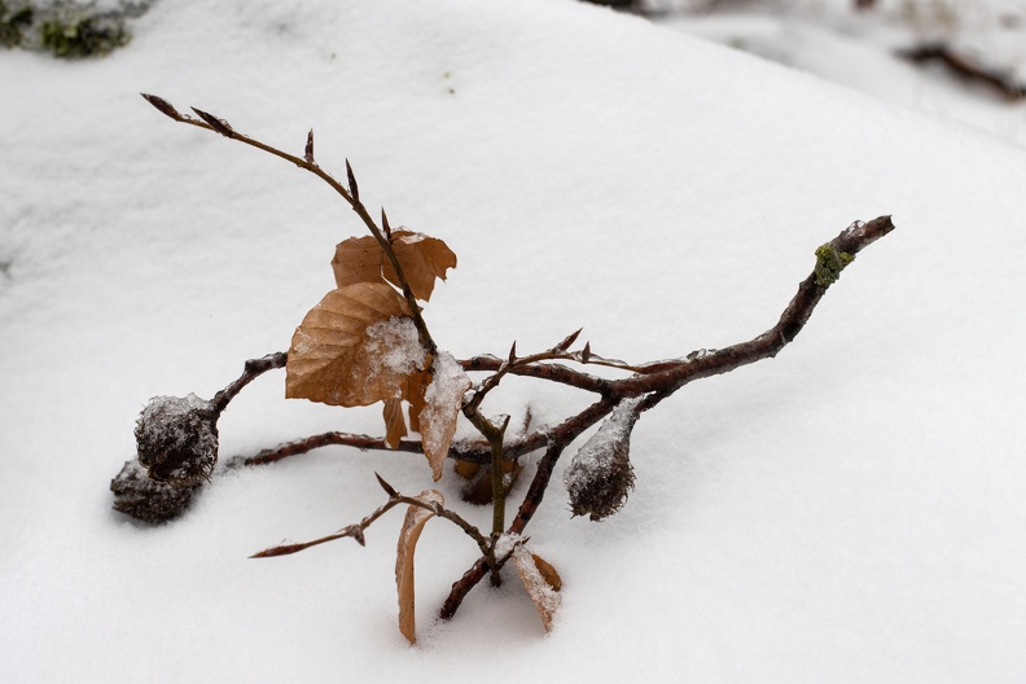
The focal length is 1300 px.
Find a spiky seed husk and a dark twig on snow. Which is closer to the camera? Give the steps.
Spiky seed husk: pixel (604, 467), depth ≈ 32.0 cm
Dark twig on snow: pixel (533, 364), depth ≈ 35.5 cm
Compare the depths: 32.0 < 35.5
Answer: spiky seed husk
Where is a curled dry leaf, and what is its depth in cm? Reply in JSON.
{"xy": [407, 560], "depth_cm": 31.4}
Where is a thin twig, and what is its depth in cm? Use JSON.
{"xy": [327, 179], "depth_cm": 30.4}
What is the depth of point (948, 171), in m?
0.43
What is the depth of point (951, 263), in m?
0.40
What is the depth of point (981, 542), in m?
0.31
